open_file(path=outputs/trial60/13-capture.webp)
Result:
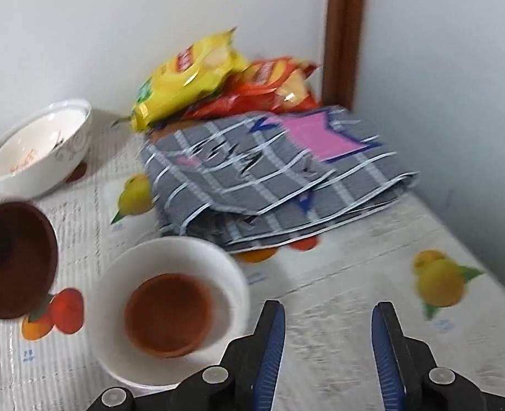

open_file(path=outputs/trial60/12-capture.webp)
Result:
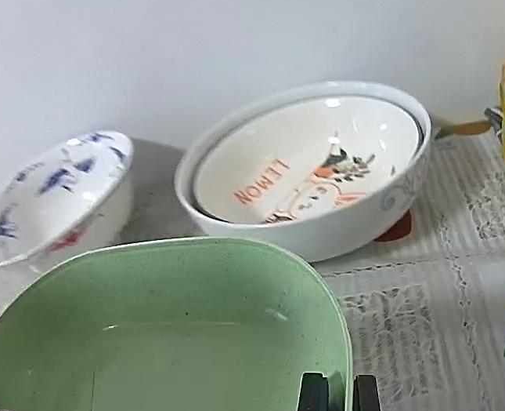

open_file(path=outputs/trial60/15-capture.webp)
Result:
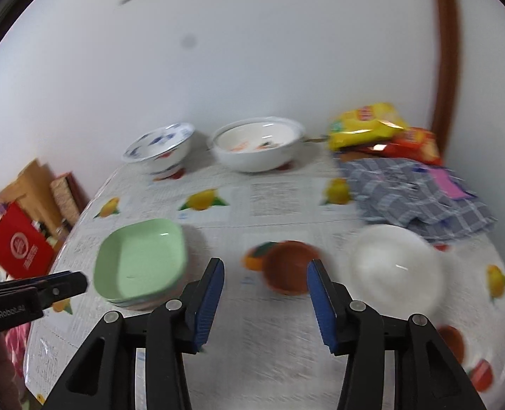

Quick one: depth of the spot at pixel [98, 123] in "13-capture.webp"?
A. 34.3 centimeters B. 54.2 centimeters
B. 54.2 centimeters

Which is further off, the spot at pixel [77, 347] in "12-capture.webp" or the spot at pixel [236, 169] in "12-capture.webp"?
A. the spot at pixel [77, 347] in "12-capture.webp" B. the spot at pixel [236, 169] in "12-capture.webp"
B. the spot at pixel [236, 169] in "12-capture.webp"

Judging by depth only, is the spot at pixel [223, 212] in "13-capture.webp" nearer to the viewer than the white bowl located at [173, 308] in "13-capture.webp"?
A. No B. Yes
A. No

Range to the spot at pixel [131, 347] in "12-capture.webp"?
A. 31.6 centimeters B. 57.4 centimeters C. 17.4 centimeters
C. 17.4 centimeters

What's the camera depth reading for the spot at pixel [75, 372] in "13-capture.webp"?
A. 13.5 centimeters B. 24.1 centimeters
B. 24.1 centimeters

